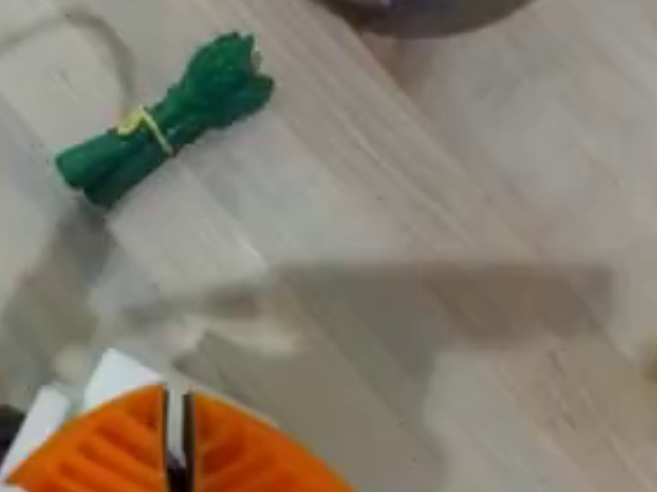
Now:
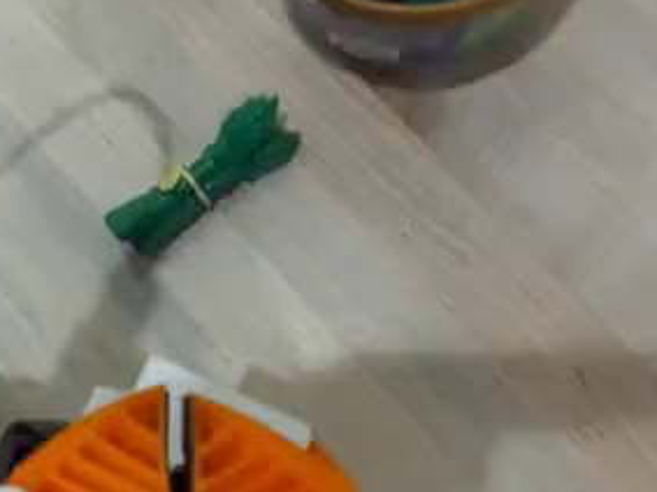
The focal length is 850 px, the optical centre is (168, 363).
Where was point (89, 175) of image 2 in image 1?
[38, 109]
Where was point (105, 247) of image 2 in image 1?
[54, 191]
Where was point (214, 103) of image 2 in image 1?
[182, 38]
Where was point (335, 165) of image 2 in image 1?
[311, 116]
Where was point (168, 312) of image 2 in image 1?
[122, 267]
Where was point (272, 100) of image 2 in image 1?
[247, 40]
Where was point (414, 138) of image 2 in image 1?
[398, 91]
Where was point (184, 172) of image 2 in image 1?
[145, 115]
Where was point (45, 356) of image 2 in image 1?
out of view
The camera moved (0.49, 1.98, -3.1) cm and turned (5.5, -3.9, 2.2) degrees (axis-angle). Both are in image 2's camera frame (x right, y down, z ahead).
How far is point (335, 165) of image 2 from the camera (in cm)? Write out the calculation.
Match in image 1: (311, 116)
Lens distortion: small
With the camera's turn undone = (311, 116) rotated by (-5.5, 3.9, -2.2) degrees = (359, 193)
Shift in y = 193 - 165 = 28 px
Pixels from centre = 193 - 363 = -170 px
Depth = (focal length * move down - pixels from centre * move ahead) / shift = (850 * 1.98 - (-170) * (-3.1)) / 28 = (1683 - 527) / 28 = 1156 / 28 = 41.3 cm
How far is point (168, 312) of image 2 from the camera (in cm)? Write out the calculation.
Match in image 1: (122, 267)
Lens distortion: small
With the camera's turn undone = (122, 267) rotated by (-5.5, 3.9, -2.2) degrees = (178, 350)
Shift in y = 350 - 312 = 38 px
Pixels from centre = 350 - 363 = -13 px
Depth = (focal length * move down - pixels from centre * move ahead) / shift = (850 * 1.98 - (-13) * (-3.1)) / 38 = (1683 - 40.3) / 38 = 1642.7 / 38 = 43.2 cm
